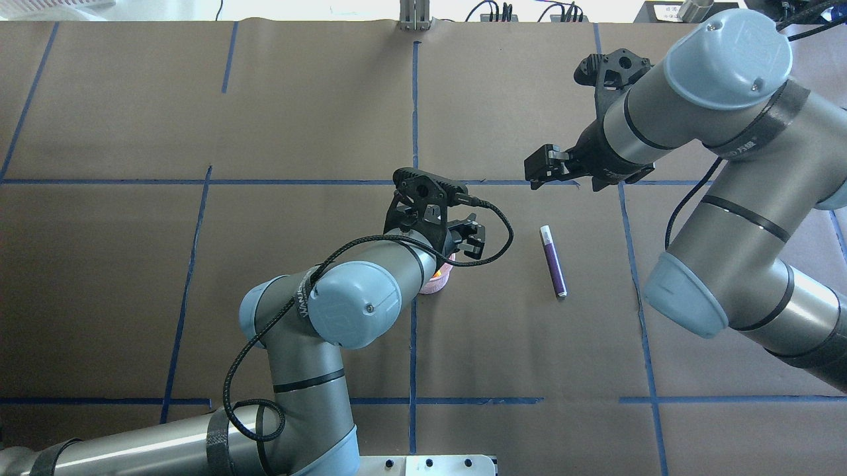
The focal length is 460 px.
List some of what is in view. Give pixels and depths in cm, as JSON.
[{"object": "metal cup", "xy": [691, 11], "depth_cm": 107.5}, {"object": "aluminium frame post", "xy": [414, 14], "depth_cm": 99.2}]
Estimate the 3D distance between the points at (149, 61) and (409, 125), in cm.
58.3
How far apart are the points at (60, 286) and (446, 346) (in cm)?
69.0
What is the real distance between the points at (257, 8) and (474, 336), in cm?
100.3
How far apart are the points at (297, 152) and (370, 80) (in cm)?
22.3
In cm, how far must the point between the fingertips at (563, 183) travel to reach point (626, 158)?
18.4
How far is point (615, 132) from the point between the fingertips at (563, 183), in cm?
19.7
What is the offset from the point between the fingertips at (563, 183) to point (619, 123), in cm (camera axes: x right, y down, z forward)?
-0.7, -3.4, -20.5
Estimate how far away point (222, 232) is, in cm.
85.7
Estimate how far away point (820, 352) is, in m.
0.399
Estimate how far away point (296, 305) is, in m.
0.459
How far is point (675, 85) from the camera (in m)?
0.370
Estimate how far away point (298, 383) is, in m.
0.465
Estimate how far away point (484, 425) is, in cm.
74.1
